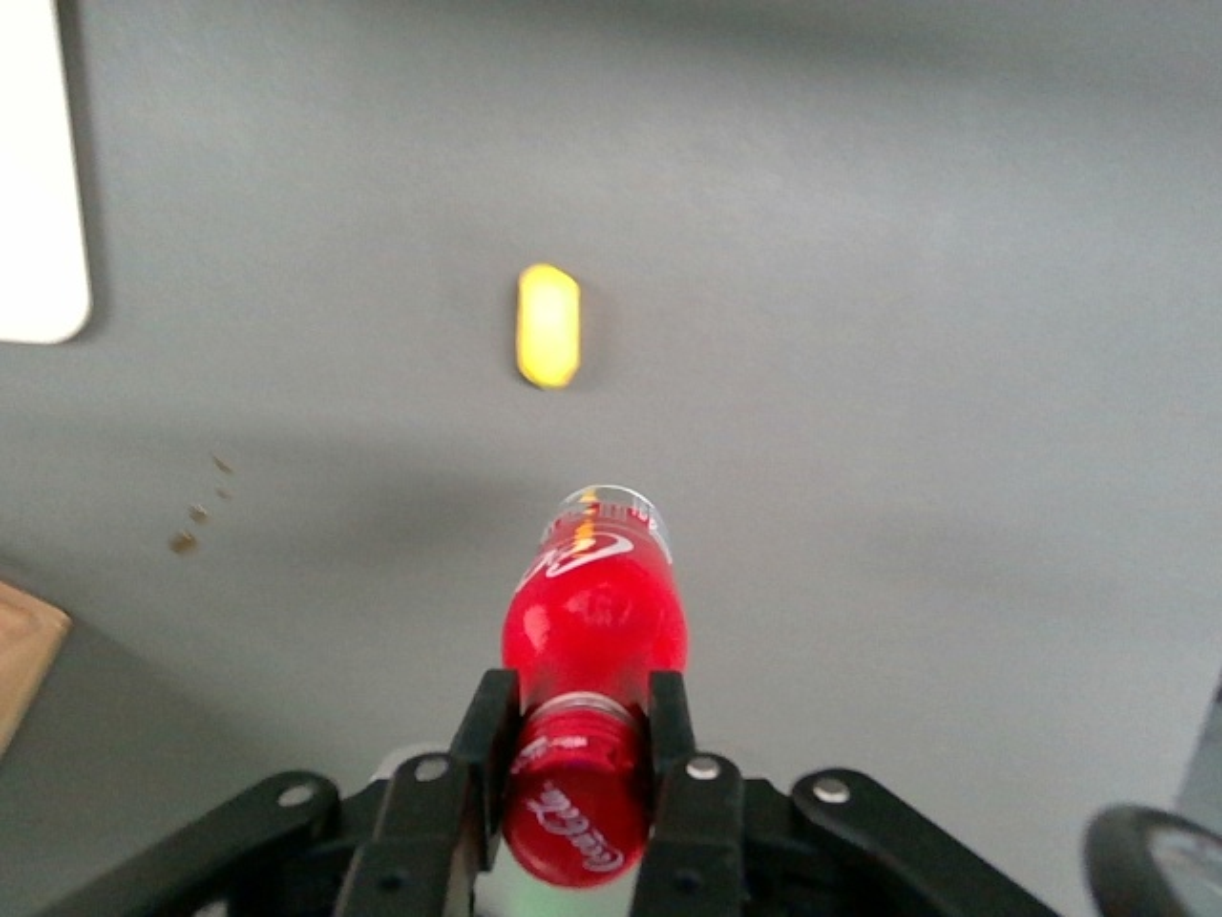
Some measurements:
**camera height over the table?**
Approximately 54.2 cm

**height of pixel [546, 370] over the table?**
Approximately 4.0 cm

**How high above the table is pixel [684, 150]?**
Approximately 0.0 cm

